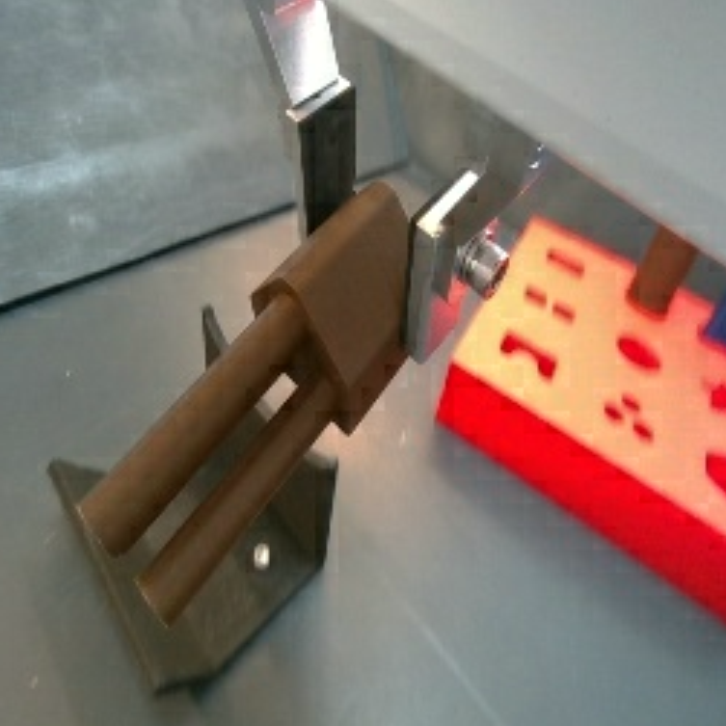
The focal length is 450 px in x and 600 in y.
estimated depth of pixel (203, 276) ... 42 centimetres
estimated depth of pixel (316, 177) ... 14 centimetres
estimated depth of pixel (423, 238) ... 11 centimetres
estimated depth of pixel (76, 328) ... 36 centimetres
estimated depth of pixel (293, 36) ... 12 centimetres
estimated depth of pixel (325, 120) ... 13 centimetres
